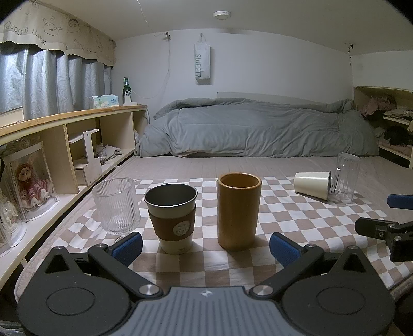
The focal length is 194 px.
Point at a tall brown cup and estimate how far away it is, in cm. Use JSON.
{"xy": [238, 211], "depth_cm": 29.1}
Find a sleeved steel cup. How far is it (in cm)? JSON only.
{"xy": [171, 217], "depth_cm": 27.5}
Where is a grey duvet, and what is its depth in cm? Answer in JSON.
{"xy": [257, 128], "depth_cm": 116.9}
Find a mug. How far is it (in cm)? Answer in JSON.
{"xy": [346, 176], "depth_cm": 43.2}
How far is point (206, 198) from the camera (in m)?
0.509
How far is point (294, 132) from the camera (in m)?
1.194
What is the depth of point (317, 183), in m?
0.459
